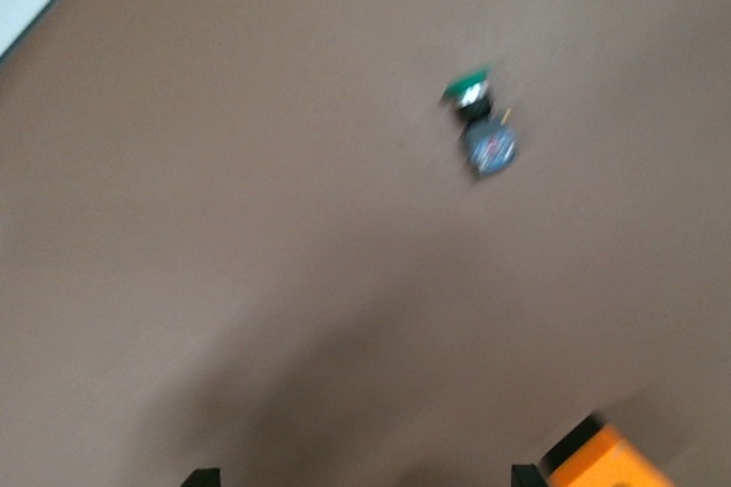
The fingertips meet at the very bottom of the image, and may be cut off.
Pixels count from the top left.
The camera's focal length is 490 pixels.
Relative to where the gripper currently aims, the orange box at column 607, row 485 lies 19.7 centimetres to the right and 13.8 centimetres down.
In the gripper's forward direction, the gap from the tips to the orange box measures 25.3 centimetres.
